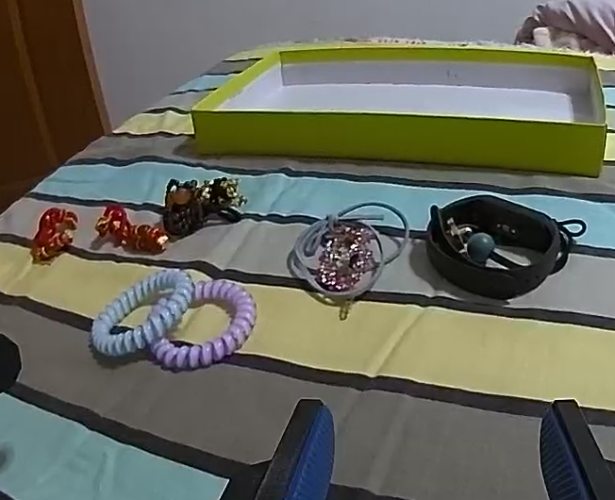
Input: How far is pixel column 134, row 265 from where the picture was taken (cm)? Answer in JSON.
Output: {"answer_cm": 30.9}
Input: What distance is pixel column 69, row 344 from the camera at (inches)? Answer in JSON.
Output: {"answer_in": 10.3}
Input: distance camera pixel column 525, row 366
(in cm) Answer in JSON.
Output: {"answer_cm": 20.4}
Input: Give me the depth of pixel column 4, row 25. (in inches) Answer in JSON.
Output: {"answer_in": 40.8}
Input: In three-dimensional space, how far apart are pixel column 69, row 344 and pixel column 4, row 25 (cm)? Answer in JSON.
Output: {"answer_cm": 107.1}
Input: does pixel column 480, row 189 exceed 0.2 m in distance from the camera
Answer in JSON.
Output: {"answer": true}
